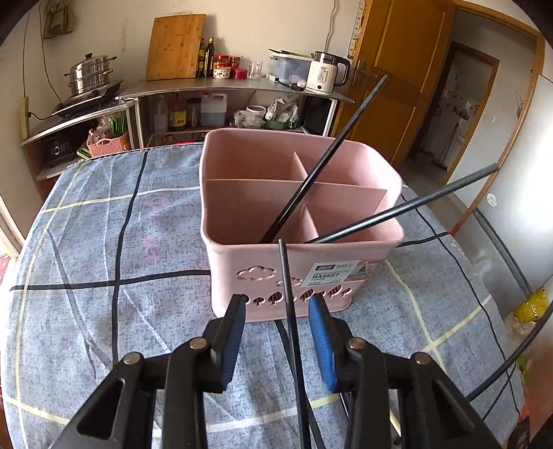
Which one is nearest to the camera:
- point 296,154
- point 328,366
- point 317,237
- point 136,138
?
point 328,366

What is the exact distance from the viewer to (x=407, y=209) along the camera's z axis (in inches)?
3.98

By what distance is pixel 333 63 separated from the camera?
91.5 cm

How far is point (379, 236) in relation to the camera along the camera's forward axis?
180 mm

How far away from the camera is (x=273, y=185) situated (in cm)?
15.4

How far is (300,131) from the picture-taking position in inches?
56.67

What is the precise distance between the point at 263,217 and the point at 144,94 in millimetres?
1010

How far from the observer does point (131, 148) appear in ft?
2.966

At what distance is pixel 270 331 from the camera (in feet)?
0.630

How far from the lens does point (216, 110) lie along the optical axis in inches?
47.78

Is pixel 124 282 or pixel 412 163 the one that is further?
pixel 412 163

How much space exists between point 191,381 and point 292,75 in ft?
4.660

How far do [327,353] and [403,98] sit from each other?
1749 mm

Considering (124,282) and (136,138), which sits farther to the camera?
(136,138)

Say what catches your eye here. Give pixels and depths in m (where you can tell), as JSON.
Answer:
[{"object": "pink basket", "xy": [300, 225], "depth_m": 0.174}, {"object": "blue checked tablecloth", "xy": [95, 247], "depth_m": 0.214}, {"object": "loose black chopstick", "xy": [291, 331]}]

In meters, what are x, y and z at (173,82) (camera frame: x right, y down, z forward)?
(-0.543, -0.775, 0.940)

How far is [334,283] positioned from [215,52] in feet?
4.839

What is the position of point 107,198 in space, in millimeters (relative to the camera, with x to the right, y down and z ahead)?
(-263, -46, 279)
